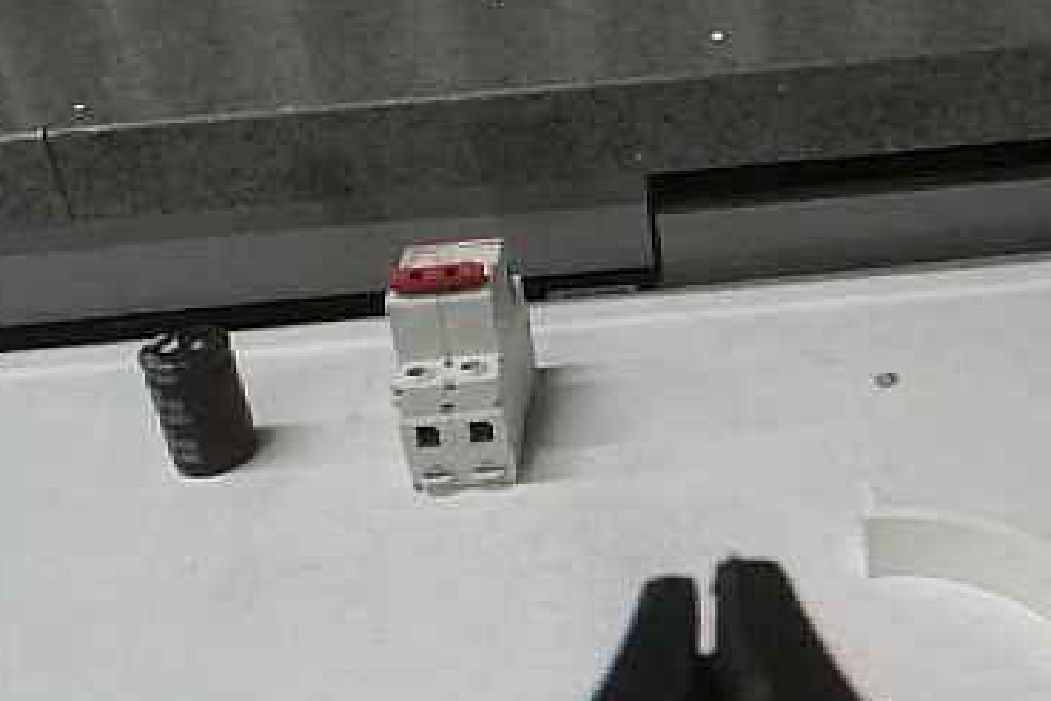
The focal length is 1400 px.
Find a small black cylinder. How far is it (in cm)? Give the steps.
Position in the image: (192, 377)
Edges: (176, 328), (224, 471)
Span in the image = √((224 - 176)² + (471 - 328)²) = 151 px
Real span ≈ 5.3 cm
Distance = focal length × real span / span in the image = 1400 × 5.3 / 151 = 49.1 cm
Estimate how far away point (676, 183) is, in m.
0.584
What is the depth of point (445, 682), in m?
0.387
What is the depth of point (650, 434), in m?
0.488
